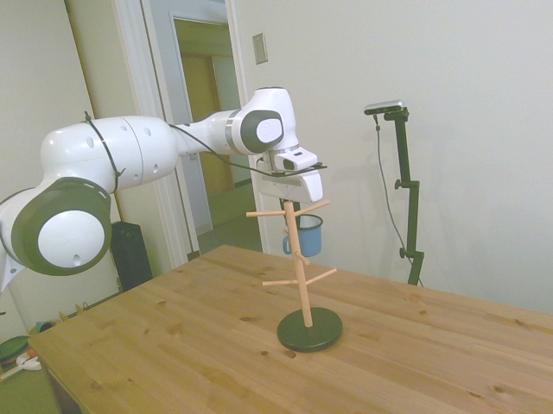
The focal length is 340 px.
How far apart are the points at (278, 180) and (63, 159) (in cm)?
46.1
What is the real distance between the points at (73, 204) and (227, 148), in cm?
35.7
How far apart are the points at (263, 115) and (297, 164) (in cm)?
12.3
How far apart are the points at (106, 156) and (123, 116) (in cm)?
7.7
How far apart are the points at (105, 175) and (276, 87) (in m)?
0.390
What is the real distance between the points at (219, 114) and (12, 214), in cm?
42.1
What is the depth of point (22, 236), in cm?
37.5
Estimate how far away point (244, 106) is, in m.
0.688
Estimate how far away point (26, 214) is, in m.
0.382
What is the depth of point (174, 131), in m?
0.660
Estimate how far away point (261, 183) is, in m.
0.864
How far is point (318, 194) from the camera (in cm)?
74.3
